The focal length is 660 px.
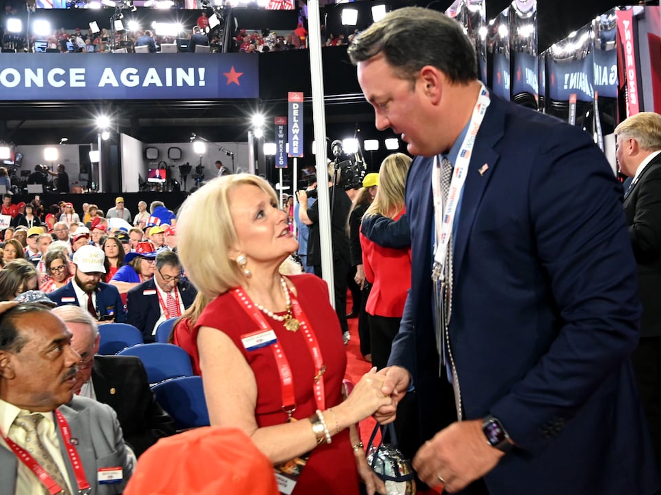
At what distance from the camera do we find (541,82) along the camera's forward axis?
32.8ft

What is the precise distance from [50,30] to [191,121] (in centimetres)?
683

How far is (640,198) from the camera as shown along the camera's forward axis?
117 inches

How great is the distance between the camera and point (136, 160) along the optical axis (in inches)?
925

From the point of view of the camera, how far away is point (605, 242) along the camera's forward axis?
1.25m

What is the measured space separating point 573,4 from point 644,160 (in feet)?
24.2

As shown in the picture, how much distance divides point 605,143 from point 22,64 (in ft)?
49.0

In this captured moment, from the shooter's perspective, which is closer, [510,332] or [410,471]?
[510,332]

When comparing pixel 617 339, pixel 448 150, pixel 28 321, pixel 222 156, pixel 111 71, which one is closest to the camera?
pixel 617 339

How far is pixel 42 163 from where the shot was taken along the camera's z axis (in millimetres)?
25137

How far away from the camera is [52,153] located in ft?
81.7

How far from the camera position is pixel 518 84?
11.1 metres

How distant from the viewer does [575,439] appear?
1.35 meters

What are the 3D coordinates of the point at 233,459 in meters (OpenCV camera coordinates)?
(-0.12, 0.27, 0.83)

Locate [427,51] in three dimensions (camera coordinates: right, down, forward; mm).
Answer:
(197, -400, 1348)

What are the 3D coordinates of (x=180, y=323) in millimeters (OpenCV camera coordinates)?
(-712, 362, 3081)

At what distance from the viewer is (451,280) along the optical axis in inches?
55.3

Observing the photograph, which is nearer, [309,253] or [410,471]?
[410,471]

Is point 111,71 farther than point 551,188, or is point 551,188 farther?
point 111,71

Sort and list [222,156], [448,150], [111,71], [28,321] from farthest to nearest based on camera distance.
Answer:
[222,156] > [111,71] > [28,321] > [448,150]

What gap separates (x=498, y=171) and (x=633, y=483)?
27.9 inches

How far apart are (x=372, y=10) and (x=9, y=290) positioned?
65.6 ft

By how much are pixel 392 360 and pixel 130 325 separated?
11.7 feet
